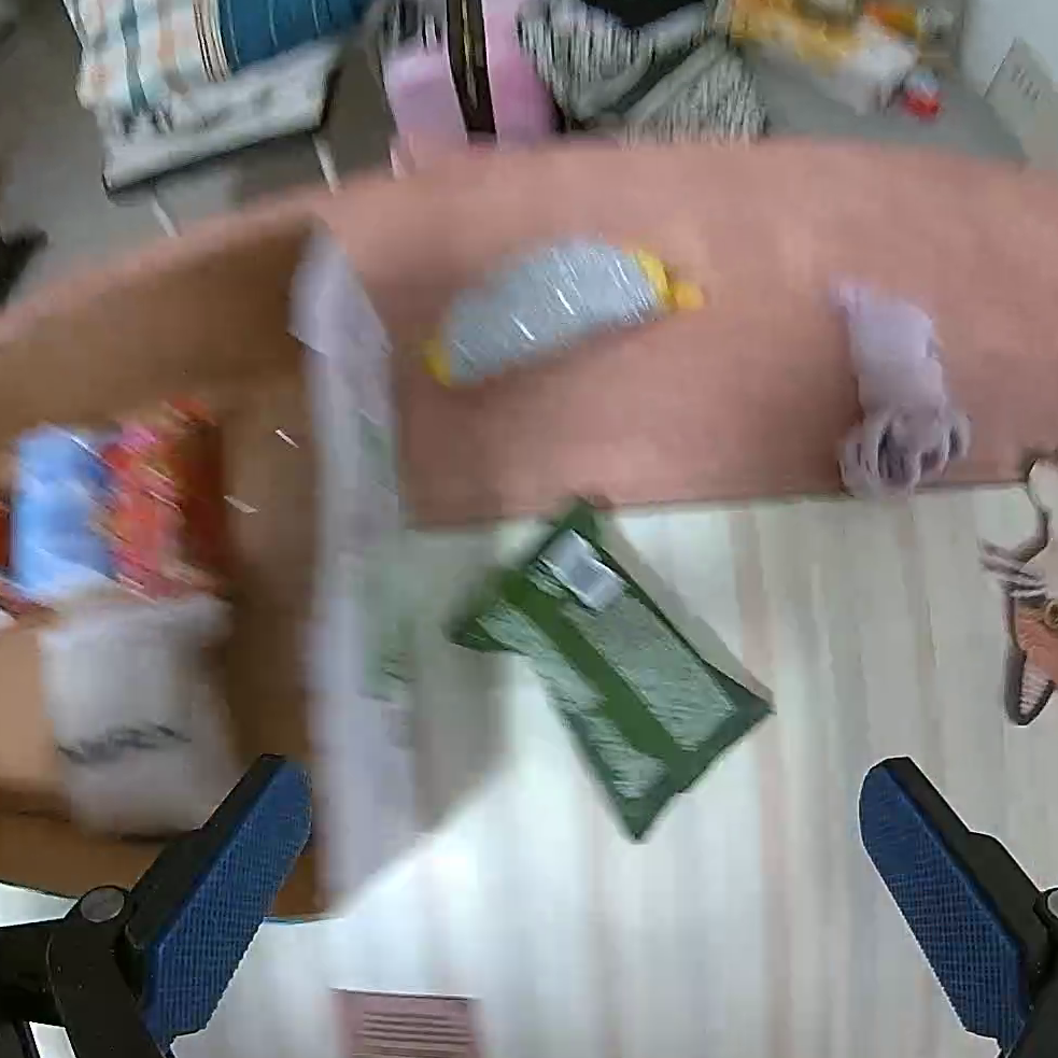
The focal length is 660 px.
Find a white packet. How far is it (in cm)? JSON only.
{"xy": [126, 703], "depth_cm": 23.4}
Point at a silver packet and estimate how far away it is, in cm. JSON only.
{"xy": [546, 315], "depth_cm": 30.3}
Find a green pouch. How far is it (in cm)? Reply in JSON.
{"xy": [610, 671], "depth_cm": 27.0}
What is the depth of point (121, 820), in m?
0.231
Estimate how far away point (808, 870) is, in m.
0.278
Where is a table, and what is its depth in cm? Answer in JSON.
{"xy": [696, 918], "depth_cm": 27.6}
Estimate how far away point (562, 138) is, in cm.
81.7
